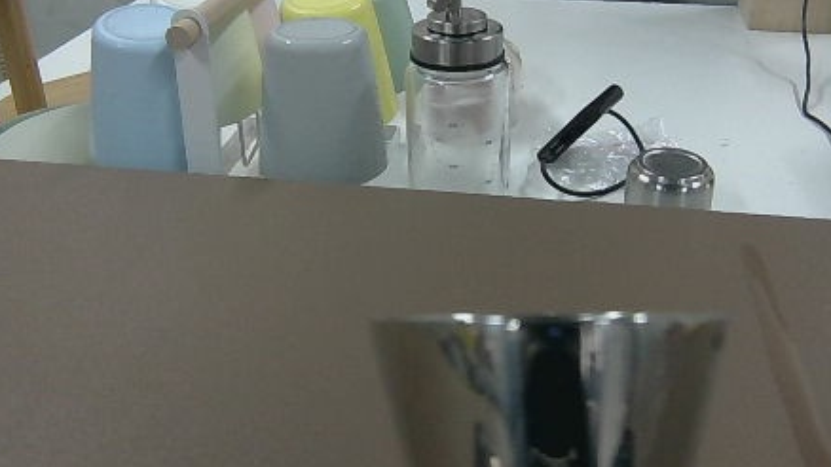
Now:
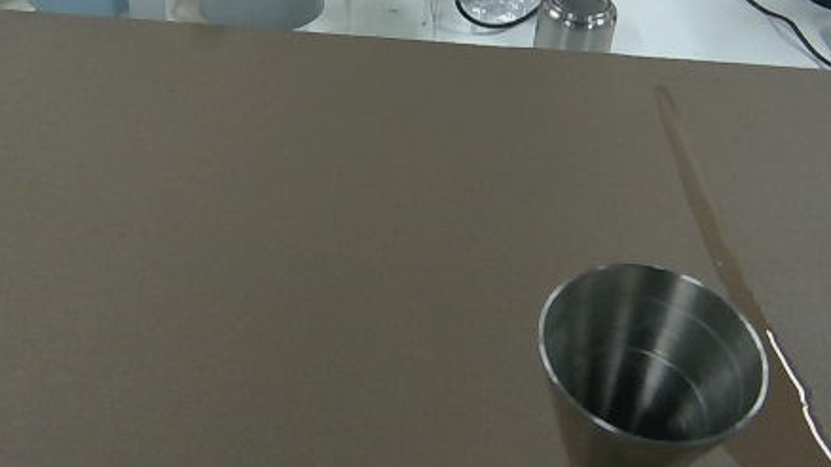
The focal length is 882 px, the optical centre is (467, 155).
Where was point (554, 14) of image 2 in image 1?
[644, 177]
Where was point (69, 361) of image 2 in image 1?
out of view
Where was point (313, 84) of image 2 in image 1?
[351, 236]
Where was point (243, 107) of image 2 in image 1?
[271, 258]
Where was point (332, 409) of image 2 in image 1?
out of view
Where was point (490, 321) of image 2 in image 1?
out of view
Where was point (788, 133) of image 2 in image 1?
out of view
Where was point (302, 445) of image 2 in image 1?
out of view
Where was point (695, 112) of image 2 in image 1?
[788, 274]
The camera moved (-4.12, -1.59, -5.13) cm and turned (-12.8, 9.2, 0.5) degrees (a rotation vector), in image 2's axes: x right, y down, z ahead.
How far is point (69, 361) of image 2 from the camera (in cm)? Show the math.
In image 1: out of view, so can't triangulate
Depth by eye ~ 30.5 cm
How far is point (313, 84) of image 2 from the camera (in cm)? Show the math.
In image 1: (351, 236)
Lens distortion: small
With the camera's turn undone = (351, 236) rotated by (12.8, -9.2, -0.5) degrees = (201, 39)
Disparity in x = 201 - 313 = -112 px
Pixels from centre = 201 - 467 = -266 px
Depth = (focal length * move right - pixels from centre * move ahead) / disparity = (882 * (-4.12) - (-266) * (-5.13)) / (-112) = (-3633.84 - 1364.58) / (-112) = -4998.42 / (-112) = 44.6 cm
